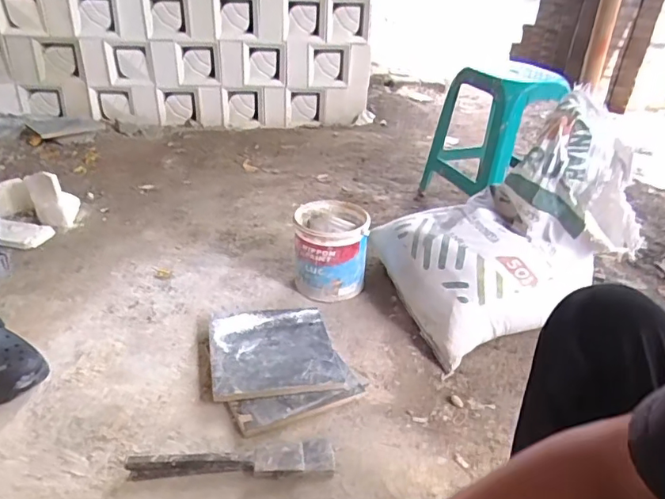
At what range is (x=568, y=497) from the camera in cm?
35.1

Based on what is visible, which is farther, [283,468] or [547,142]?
[547,142]

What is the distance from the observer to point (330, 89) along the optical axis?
215.1cm

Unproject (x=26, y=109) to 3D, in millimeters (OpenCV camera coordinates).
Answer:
(-1220, -557, 2027)

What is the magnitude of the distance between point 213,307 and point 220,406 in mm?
303

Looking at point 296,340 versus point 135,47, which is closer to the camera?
point 296,340

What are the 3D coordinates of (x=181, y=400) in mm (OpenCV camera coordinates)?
(-274, 274, 922)

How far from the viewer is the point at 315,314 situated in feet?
3.750

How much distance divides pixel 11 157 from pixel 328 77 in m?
1.242

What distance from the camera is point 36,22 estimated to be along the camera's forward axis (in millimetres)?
1874

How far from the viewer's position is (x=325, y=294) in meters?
1.196

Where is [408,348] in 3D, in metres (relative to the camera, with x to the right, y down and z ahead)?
(0.163, 0.212, 1.096)

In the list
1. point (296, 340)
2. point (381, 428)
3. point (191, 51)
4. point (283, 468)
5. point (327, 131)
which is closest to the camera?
point (283, 468)

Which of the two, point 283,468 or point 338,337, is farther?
point 338,337

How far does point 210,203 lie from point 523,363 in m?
1.007

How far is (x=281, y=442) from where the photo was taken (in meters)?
0.863

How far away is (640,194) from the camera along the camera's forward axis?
193.9cm

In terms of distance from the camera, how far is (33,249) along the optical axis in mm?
1280

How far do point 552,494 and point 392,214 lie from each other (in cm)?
135.0

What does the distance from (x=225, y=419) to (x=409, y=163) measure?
1.378 m

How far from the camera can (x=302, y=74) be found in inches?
83.06

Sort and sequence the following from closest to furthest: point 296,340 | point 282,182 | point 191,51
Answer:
point 296,340, point 282,182, point 191,51

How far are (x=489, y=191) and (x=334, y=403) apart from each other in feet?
2.015
